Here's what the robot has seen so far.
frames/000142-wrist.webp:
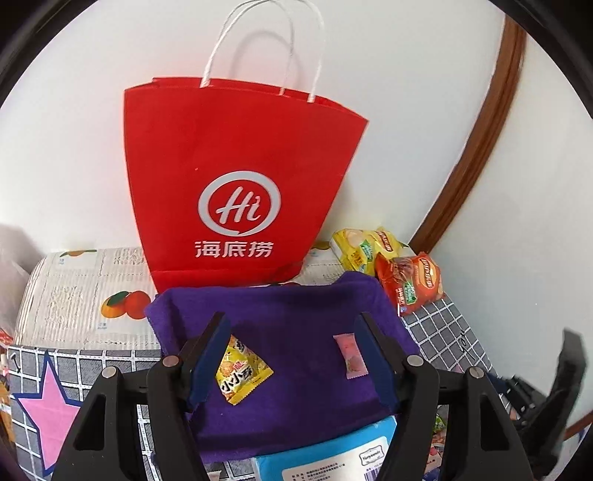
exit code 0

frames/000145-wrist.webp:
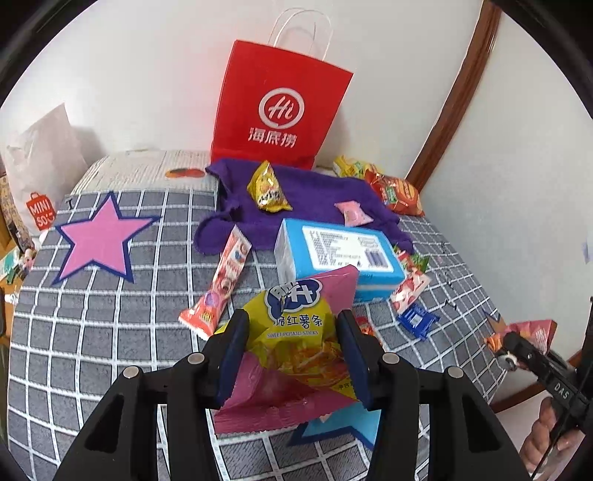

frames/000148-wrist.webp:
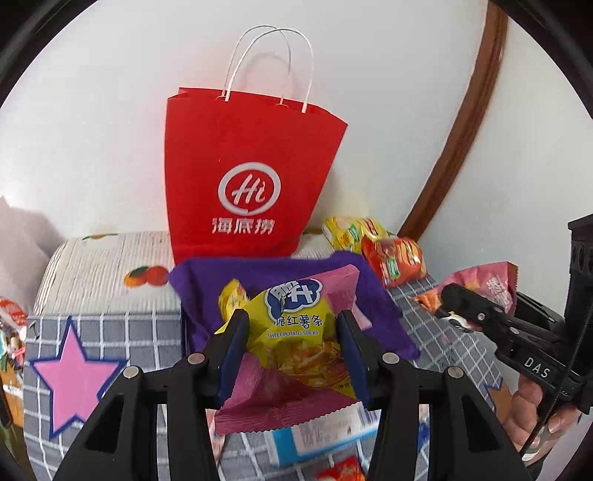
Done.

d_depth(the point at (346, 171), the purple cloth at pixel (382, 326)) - 125 millimetres
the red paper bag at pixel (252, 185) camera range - 287 millimetres
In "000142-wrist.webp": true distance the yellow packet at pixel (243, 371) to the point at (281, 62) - 376 millimetres
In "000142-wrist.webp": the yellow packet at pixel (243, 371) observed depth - 215 millimetres
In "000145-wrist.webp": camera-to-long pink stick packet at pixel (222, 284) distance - 221 millimetres
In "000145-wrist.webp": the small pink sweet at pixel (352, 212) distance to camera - 410 millimetres
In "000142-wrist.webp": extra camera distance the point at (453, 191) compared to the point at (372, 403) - 251 millimetres
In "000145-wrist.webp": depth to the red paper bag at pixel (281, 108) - 354 millimetres
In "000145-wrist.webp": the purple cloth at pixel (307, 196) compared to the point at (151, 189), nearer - the point at (151, 189)
